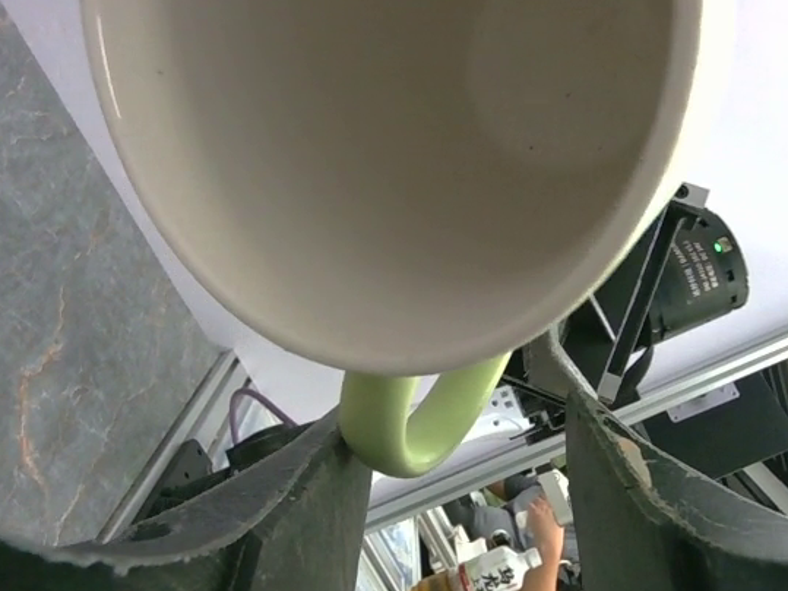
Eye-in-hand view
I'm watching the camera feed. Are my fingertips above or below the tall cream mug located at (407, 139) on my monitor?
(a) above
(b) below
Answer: (b) below
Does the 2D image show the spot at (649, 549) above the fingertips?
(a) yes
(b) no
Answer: (b) no
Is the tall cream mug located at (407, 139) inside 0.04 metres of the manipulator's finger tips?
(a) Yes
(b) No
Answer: (b) No
